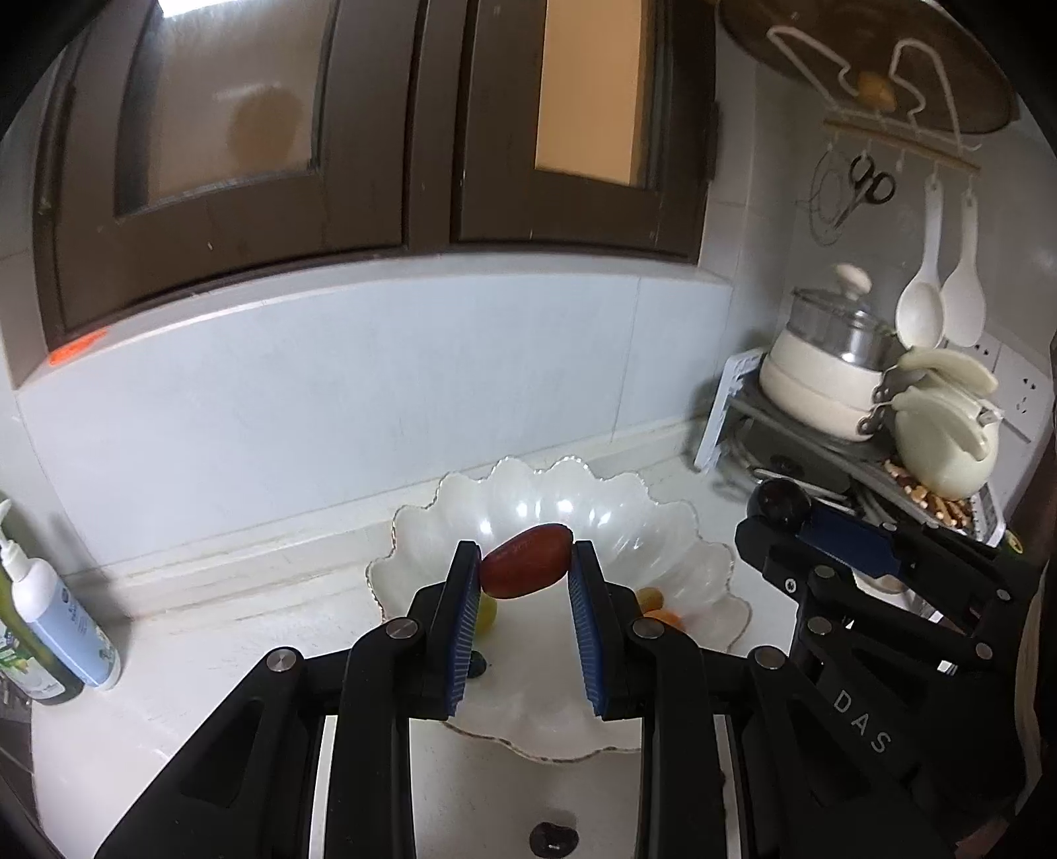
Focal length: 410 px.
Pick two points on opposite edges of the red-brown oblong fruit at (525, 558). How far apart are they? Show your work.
Actual span ≈ 1.8 cm
Edge pixels: (516, 536), (539, 589)
Span in pixels = √((539 − 516)² + (589 − 536)²) = 58 px
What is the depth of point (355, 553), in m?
0.348
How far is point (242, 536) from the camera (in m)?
0.291
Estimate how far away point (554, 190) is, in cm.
34.9
